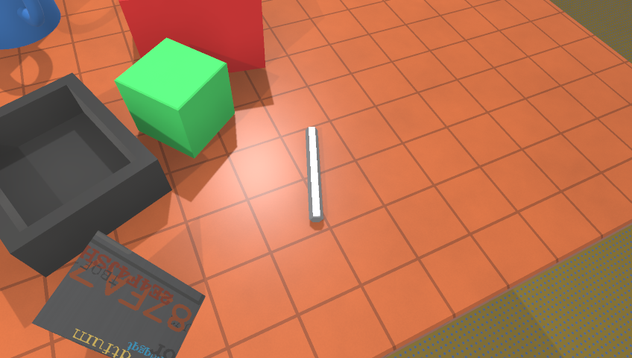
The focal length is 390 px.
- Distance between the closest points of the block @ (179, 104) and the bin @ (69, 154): 0.5 inches
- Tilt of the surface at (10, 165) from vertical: 90 deg
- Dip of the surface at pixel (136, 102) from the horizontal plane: 90 deg
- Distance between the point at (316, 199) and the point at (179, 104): 4.2 inches
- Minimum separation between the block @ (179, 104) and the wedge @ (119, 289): 3.5 inches
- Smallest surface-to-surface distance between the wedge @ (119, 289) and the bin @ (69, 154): 1.3 inches
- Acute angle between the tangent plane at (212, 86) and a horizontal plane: 90 deg
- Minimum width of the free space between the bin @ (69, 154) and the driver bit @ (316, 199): 3.7 inches
